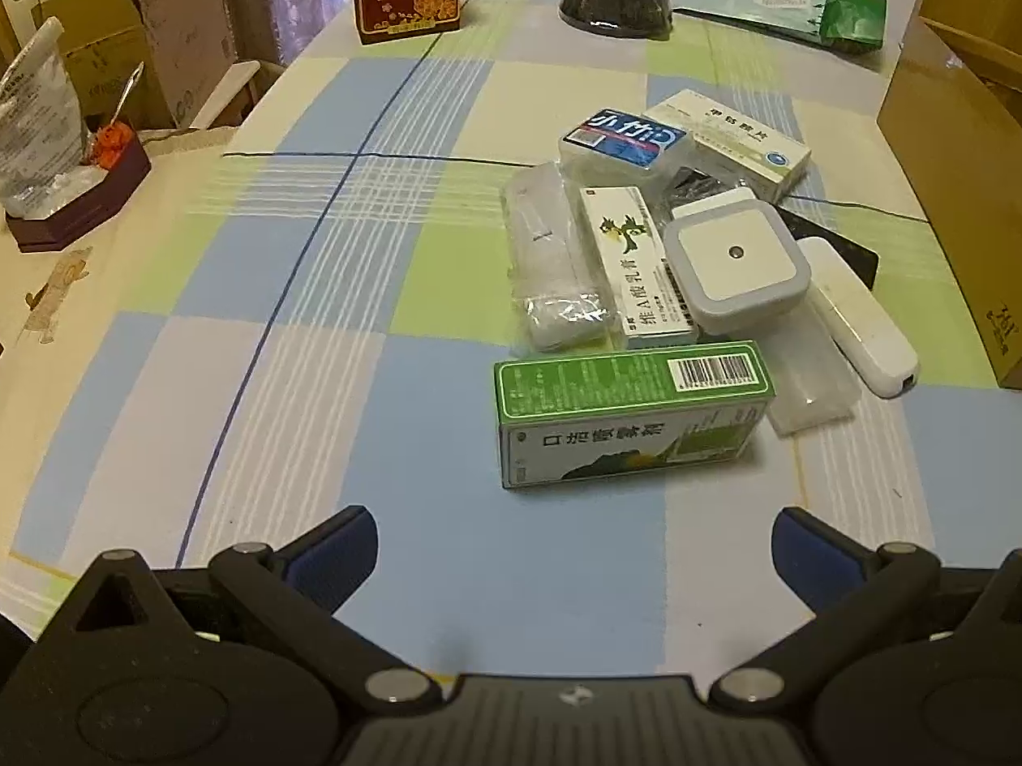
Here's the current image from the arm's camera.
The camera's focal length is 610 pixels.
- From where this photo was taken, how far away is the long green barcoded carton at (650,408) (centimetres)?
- 23.3 centimetres
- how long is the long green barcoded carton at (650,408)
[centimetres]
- 11.2 centimetres
